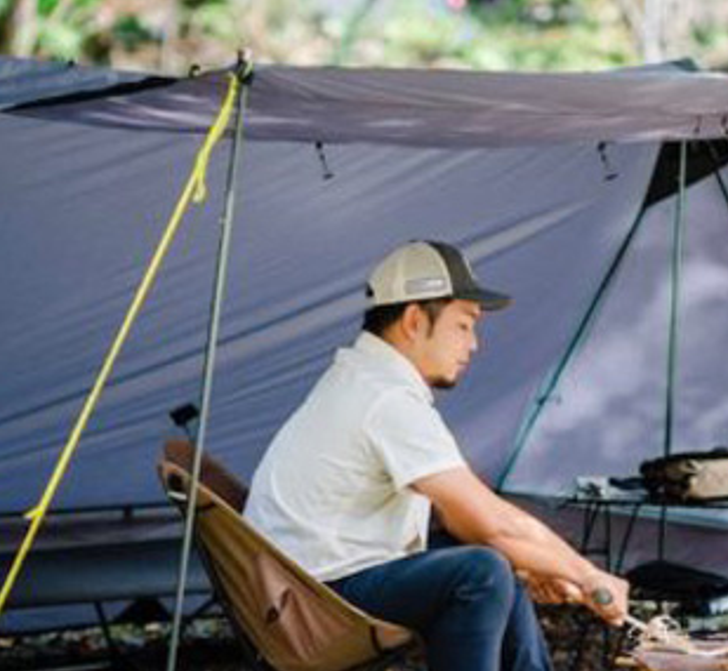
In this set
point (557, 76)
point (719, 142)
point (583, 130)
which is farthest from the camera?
point (719, 142)

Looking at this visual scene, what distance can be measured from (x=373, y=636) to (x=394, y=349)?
67cm

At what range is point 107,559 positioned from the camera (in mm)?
6117

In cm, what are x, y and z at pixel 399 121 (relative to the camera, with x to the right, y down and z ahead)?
(8, -46, 502)

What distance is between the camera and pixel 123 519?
260 inches

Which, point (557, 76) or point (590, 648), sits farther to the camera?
point (590, 648)

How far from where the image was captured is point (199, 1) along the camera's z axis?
92.1 ft

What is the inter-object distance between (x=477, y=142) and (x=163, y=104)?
106 cm

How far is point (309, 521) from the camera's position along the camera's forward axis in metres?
4.86

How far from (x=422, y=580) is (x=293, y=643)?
290 mm

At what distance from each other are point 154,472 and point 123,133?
1038mm

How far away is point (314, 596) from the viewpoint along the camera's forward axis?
4561 mm

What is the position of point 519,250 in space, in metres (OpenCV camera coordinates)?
(0.45, -0.25, 6.82)

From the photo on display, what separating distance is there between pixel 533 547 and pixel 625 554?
2015mm

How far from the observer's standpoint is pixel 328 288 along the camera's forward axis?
6.76m

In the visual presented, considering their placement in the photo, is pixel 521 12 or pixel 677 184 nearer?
pixel 677 184

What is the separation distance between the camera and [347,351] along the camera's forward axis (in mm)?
4977

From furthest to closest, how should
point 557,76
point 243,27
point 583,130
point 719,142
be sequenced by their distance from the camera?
point 243,27 → point 719,142 → point 583,130 → point 557,76

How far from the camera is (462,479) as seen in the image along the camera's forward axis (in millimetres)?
4718

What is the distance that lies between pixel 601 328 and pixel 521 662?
208 centimetres

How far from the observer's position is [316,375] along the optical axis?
22.4ft

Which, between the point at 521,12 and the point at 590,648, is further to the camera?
the point at 521,12

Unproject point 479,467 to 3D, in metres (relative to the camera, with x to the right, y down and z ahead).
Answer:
(0.34, 0.39, 6.88)
